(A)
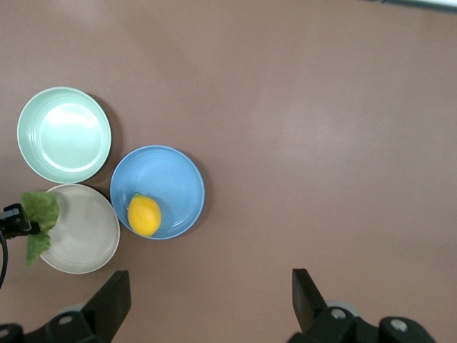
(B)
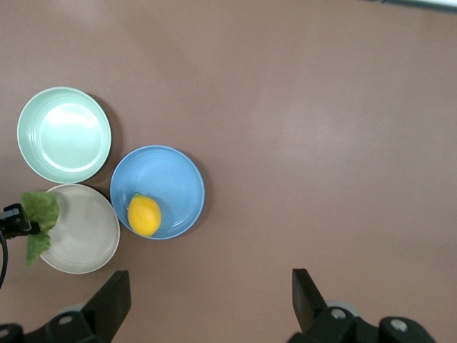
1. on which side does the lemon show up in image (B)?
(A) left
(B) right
A
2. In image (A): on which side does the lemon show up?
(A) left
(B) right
A
